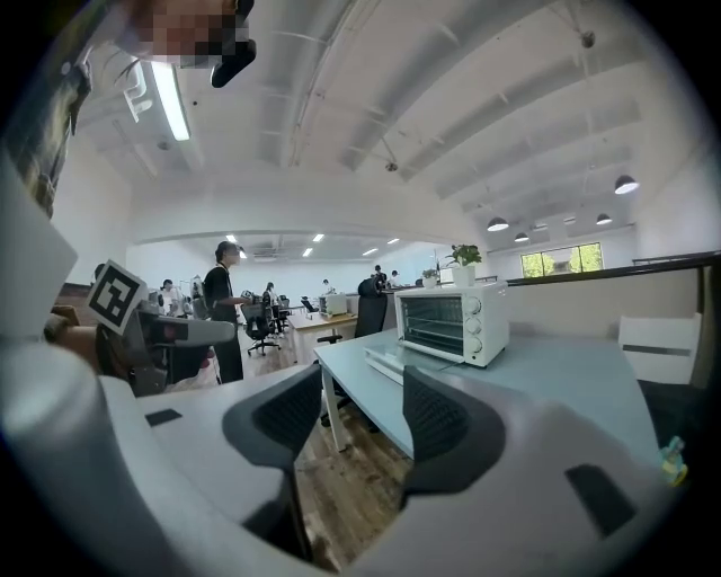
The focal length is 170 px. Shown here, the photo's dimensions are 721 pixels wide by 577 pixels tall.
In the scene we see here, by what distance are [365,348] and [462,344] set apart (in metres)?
0.37

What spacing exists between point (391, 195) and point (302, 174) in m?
2.02

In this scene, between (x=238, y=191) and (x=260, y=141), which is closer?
(x=260, y=141)

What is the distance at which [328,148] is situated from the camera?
245.9 cm

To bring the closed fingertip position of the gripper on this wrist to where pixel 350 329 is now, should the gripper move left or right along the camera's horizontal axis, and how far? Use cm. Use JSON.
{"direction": "left", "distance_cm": 12.6}

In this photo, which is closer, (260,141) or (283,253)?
(260,141)

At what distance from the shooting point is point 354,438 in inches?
39.67

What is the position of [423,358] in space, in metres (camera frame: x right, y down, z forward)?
(0.236, 0.282, 0.615)

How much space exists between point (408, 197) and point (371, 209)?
1.22 metres

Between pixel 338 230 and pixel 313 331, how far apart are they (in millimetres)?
2083

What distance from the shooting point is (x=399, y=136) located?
233.3 cm

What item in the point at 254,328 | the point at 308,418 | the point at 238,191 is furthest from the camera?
the point at 254,328

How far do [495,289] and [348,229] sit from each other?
297.7 centimetres

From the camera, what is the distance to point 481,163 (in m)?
2.72

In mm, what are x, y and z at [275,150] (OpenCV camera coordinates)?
(-1449, -2266, 2191)

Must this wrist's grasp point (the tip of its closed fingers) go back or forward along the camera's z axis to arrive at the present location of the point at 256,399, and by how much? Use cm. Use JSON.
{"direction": "back", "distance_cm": 5.5}

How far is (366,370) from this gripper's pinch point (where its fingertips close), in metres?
0.55

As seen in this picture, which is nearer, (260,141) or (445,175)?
(260,141)

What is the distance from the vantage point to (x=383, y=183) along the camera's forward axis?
11.774 feet

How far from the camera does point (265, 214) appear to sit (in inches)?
96.81

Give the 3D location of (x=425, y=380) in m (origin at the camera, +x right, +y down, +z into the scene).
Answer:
(0.031, 0.046, 0.074)

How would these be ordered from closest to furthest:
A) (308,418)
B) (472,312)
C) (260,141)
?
(308,418), (472,312), (260,141)

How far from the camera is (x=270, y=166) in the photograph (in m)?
2.49

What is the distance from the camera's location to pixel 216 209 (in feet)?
6.83

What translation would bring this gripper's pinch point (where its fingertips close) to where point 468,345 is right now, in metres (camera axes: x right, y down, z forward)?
(0.342, 0.134, 0.369)

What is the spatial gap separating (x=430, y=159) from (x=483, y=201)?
6.715ft

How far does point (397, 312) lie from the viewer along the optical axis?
2.598 feet
